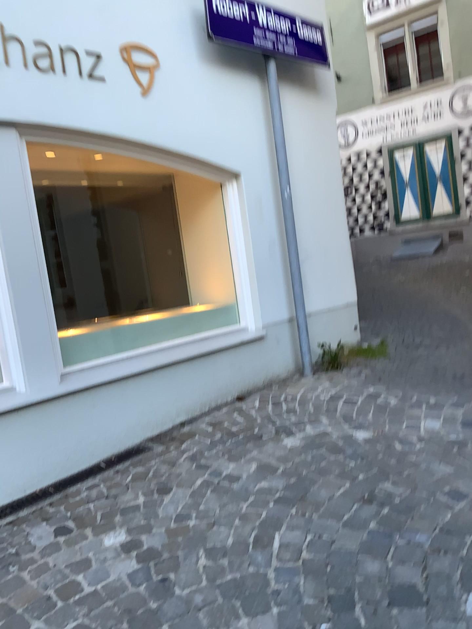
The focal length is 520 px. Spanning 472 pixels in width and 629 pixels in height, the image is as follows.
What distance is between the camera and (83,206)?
3.79 meters

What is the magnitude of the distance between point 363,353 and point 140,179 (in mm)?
2112

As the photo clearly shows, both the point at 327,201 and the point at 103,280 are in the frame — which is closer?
the point at 103,280

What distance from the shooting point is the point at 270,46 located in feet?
12.4

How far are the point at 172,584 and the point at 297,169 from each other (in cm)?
318

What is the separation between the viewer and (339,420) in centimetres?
292

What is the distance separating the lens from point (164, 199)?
438 cm

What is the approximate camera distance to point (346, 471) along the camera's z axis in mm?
2355

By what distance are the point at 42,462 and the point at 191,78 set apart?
253 cm

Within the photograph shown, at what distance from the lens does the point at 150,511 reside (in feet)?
7.47

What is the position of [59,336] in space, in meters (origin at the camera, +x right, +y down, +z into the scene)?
(-0.97, 0.16, 2.88)

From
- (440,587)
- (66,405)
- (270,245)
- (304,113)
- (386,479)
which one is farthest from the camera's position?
(304,113)

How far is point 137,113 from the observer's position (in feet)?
10.3

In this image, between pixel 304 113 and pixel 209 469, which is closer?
pixel 209 469

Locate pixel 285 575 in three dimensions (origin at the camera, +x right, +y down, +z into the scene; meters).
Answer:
(0.17, 0.90, 1.77)

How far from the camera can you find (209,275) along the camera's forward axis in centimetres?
402

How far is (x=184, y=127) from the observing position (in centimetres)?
339

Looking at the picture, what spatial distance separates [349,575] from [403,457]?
81cm

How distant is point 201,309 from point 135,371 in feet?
2.93

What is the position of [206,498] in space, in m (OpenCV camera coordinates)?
(-0.12, 0.84, 2.29)

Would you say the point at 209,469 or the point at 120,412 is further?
the point at 120,412

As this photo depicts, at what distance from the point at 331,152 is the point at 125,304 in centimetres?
235

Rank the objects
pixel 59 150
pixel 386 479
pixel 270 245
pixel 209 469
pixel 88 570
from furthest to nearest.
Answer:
1. pixel 270 245
2. pixel 59 150
3. pixel 209 469
4. pixel 386 479
5. pixel 88 570
